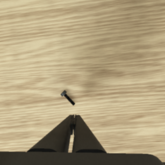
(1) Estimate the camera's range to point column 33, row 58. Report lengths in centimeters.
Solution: 20.4 centimeters.
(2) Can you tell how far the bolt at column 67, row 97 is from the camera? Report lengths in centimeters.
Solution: 20.7 centimeters.
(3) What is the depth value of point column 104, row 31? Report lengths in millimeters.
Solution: 197 millimeters.
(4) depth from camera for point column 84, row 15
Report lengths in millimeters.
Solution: 193 millimeters.
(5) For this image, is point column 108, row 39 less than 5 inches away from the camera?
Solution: No.
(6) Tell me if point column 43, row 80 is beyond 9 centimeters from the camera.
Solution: Yes.
